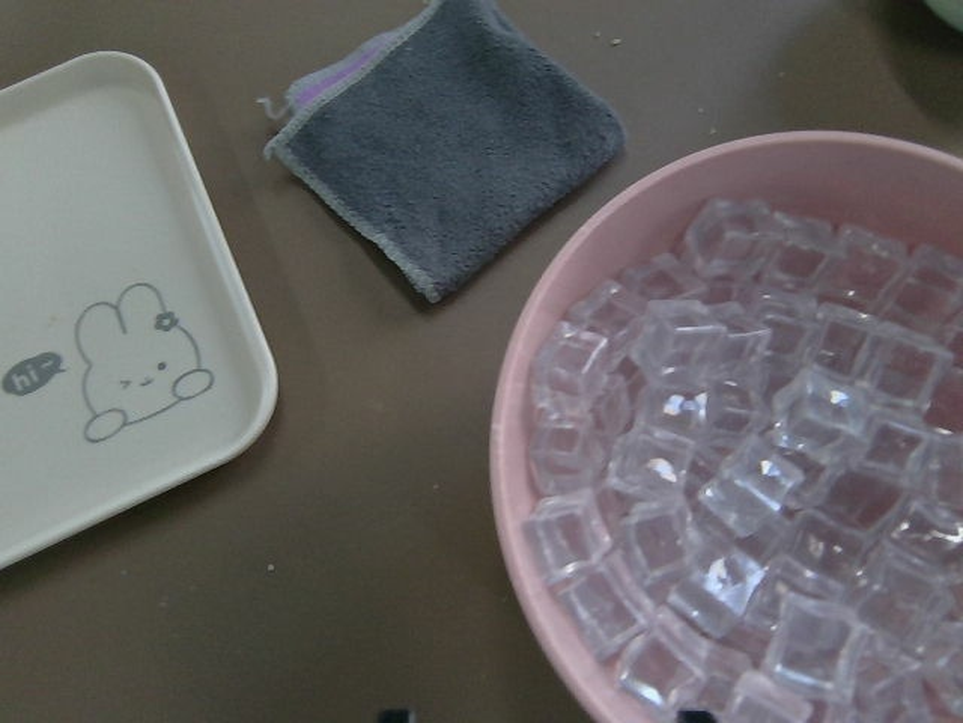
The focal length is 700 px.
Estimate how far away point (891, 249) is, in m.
0.248
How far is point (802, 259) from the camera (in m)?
0.252
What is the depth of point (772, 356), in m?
0.251
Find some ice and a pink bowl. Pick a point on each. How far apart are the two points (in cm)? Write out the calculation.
Ice: at (566, 533), depth: about 21.9 cm
Pink bowl: at (891, 187), depth: about 23.6 cm
Difference across the image: about 16.0 cm
Depth difference = 23.6 - 21.9 = 1.7 cm
Total distance = sqrt(difference across the image^2 + depth difference^2) = sqrt(16.0^2 + 1.7^2) = 16.1 cm
